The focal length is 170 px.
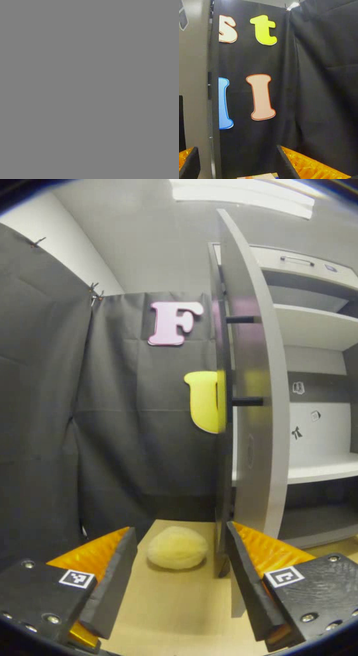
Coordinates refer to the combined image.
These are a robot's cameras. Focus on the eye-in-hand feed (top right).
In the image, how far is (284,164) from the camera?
123 millimetres

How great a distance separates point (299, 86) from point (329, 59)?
29.8 centimetres

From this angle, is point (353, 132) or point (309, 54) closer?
point (353, 132)

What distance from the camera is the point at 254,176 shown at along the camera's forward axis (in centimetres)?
74.2

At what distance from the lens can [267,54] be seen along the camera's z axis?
3.529 feet

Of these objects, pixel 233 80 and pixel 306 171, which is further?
pixel 233 80

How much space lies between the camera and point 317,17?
944 mm

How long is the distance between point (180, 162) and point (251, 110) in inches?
34.19

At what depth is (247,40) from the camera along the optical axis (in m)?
1.00

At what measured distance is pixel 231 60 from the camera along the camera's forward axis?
0.93 m

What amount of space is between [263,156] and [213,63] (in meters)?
0.89

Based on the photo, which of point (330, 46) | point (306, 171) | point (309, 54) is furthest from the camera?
point (309, 54)

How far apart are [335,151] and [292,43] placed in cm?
87.3

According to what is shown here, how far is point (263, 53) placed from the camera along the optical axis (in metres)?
1.06

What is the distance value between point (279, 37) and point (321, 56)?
0.38 meters

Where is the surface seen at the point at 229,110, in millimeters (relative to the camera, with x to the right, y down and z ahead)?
(-214, 135, 900)

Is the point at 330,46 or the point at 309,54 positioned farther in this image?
the point at 309,54

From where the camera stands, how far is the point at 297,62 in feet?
3.71

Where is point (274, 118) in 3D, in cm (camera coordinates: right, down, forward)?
(4.6, 21.4, 106.2)

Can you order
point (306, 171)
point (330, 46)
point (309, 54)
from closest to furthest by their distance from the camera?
point (306, 171) < point (330, 46) < point (309, 54)

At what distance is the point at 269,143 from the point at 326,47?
0.77 m

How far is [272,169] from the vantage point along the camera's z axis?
1.05m

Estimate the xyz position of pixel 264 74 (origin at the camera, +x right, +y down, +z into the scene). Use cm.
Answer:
(-2.6, -10.4, 104.0)
